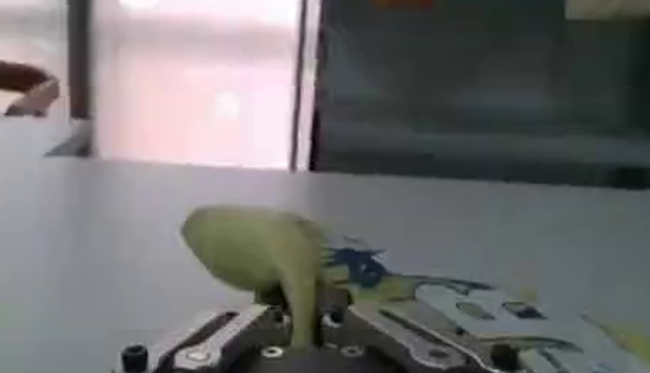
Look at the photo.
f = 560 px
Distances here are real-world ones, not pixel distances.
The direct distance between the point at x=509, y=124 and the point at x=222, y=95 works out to 0.84 metres.
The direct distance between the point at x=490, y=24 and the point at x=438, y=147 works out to 0.50 metres.
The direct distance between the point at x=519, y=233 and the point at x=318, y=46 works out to 0.62 metres.
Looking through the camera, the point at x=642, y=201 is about 0.65 metres away.
